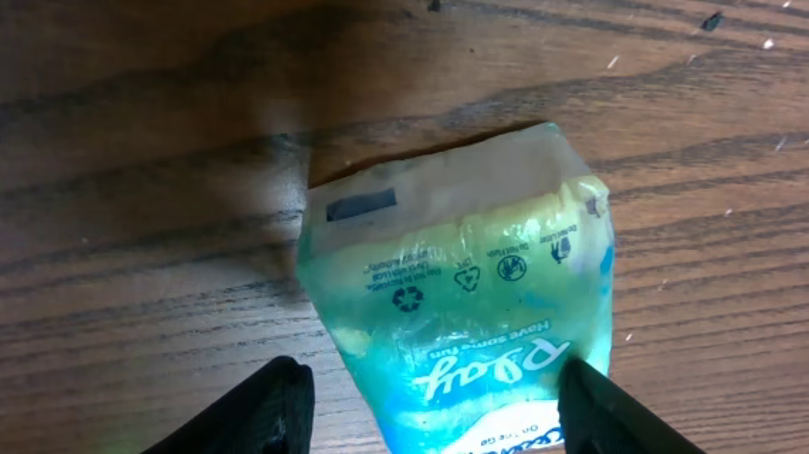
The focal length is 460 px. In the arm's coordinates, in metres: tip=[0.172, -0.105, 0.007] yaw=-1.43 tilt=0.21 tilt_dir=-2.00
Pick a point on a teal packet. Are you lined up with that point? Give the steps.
Teal packet: pixel (456, 246)
Going straight down, the gripper lands at: (426, 382)
Offset right in the image: about 0.004 m
Offset up in the image: about 0.035 m
Image right, in the arm's axes = (cos(yaw), sin(yaw)) = (cos(-1.43), sin(-1.43)) = (0.140, -0.990)
Image up, in the arm's axes = (-sin(yaw), cos(yaw)) = (0.990, 0.140)
Move = offset right * image right + offset up * image up = 0.004 * (0.140, -0.990) + 0.035 * (0.990, 0.140) = (0.035, 0.001) m
New position = tip + move = (0.172, -0.105) + (0.035, 0.001) = (0.207, -0.104) m
Length of the move = sqrt(0.035^2 + 0.001^2) = 0.035 m
Lined up (within 0.02 m)? 0.035 >= 0.02, so no
